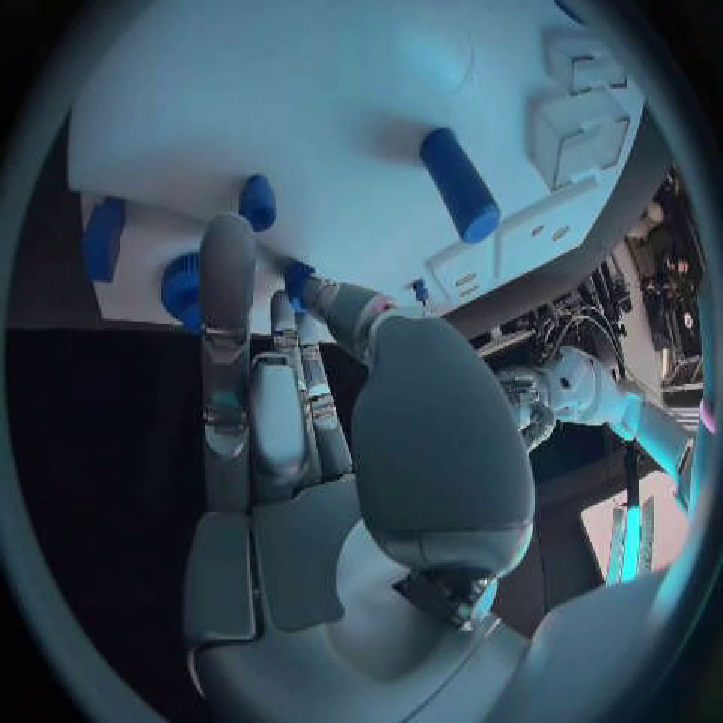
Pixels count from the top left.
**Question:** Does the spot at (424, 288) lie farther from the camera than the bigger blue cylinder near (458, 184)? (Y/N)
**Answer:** Y

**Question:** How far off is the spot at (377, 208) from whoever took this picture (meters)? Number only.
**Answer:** 0.091

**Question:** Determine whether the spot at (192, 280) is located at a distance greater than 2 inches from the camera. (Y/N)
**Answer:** Y

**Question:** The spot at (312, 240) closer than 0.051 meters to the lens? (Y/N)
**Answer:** N

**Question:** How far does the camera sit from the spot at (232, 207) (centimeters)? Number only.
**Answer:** 6.3

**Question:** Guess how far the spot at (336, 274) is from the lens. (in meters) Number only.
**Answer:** 0.139

